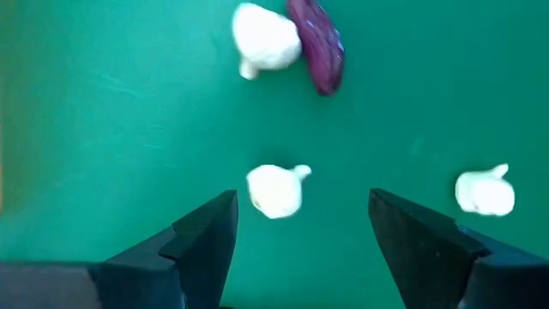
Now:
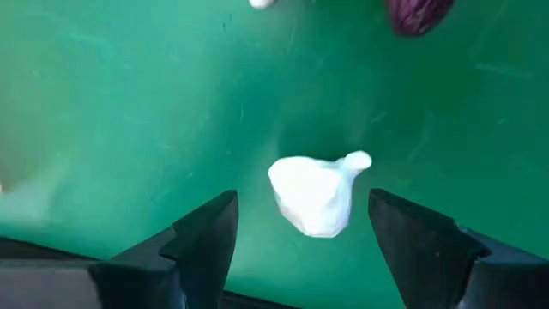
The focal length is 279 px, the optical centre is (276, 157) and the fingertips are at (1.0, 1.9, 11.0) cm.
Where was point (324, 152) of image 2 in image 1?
[279, 165]
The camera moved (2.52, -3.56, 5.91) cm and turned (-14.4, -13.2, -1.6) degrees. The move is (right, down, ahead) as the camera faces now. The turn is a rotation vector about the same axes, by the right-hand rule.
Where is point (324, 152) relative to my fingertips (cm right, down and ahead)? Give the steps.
In image 1: (279, 165)
Lens distortion: small
With the camera's turn undone = (279, 165) rotated by (14.4, 13.2, 1.6) degrees = (347, 94)
Parallax in y = 94 - 152 = -58 px
Pixels from centre = 94 - 157 = -63 px
Depth = (focal length * move down - pixels from centre * move ahead) / parallax = (279 * (-3.56) - (-63) * 5.91) / (-58) = (-993.24 - (-372.33)) / (-58) = -620.91 / (-58) = 10.7 cm
Right of the camera = (x - centre x) * depth / focal length = (324 - 276) * 10.7 / 279 = 1.8 cm
Down from the camera = (y - centre y) * depth / focal length = (152 - 157) * 10.7 / 279 = -0.2 cm
Offset = (right, down, depth) - fingertips = (1.8, -0.2, 10.7) - (1.0, 1.9, 11.0) = (0.8, -2.1, -0.3) cm
Between the fingers? no
